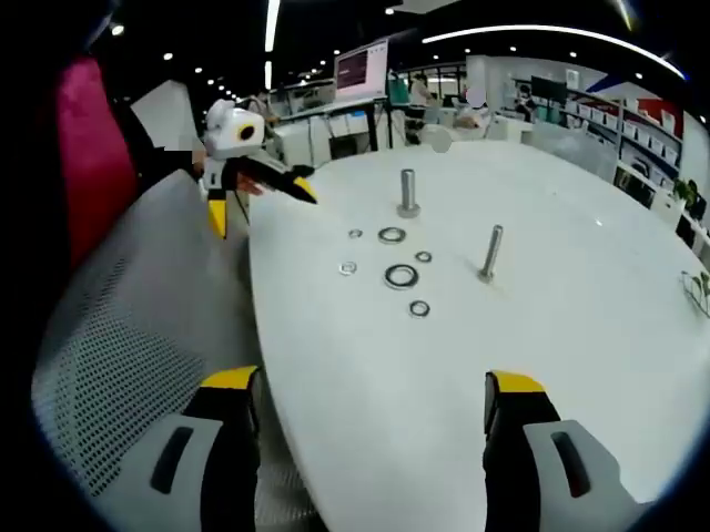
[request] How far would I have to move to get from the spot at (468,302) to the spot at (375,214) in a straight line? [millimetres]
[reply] 199 millimetres
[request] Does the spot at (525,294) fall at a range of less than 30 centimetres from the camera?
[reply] yes
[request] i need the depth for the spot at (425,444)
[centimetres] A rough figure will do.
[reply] 12 centimetres
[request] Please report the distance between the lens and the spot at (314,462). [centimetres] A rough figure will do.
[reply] 11 centimetres
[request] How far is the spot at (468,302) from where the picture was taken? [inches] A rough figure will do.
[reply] 8 inches
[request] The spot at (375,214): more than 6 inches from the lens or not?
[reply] yes
